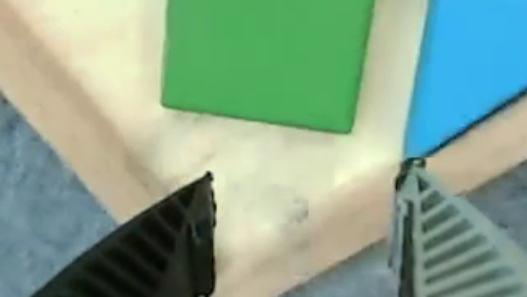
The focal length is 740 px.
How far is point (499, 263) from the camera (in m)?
0.10
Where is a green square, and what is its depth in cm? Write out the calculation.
Position in the image: (271, 20)
Endpoints: (166, 7), (366, 38)
Size in the image = sqrt((366 - 166)**2 + (38 - 7)**2) = 202 px
True size ~ 3.5 cm
Distance from the camera = focal length * true size / size in the image = 740 * 3.5 / 202 = 12.8 cm
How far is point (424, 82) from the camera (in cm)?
13.3
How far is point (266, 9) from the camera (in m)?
0.13
